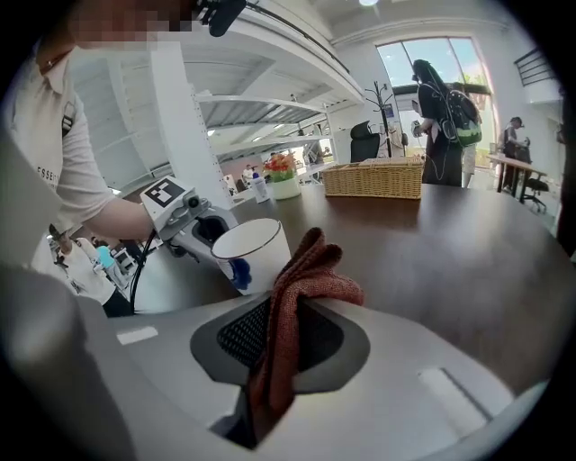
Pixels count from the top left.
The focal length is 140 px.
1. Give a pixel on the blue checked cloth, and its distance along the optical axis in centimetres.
not in this picture
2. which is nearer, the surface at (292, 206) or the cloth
the cloth
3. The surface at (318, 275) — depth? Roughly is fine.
9 cm
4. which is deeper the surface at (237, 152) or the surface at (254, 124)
the surface at (254, 124)
